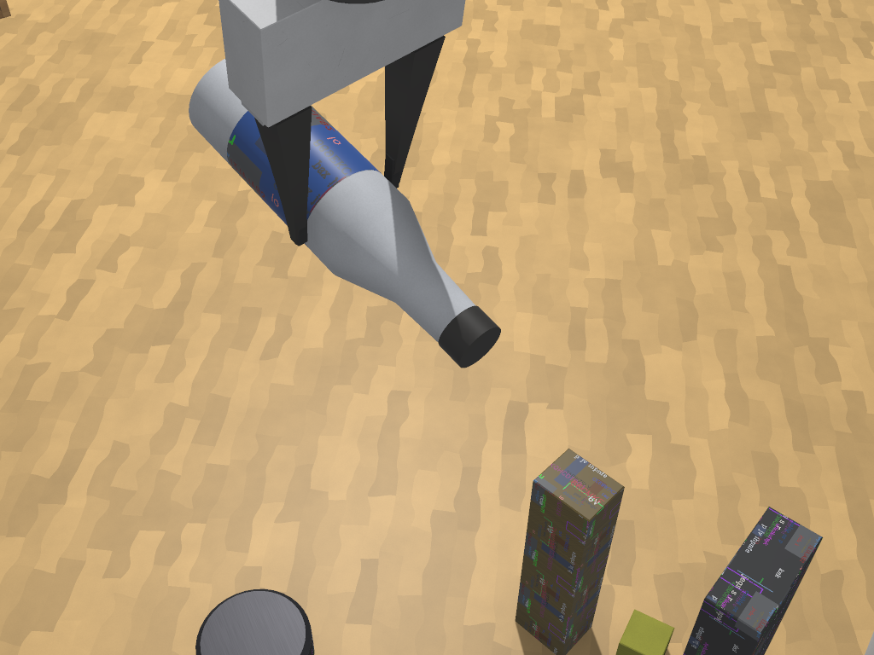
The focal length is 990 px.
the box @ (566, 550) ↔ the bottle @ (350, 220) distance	11.0 inches.
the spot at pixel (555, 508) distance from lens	25.5 inches.
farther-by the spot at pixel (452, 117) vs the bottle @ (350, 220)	29.9 inches.
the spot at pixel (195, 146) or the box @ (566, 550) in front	The box @ (566, 550).
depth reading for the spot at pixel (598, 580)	28.2 inches.
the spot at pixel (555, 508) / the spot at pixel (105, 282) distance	24.3 inches.
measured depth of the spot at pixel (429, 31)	18.6 inches.
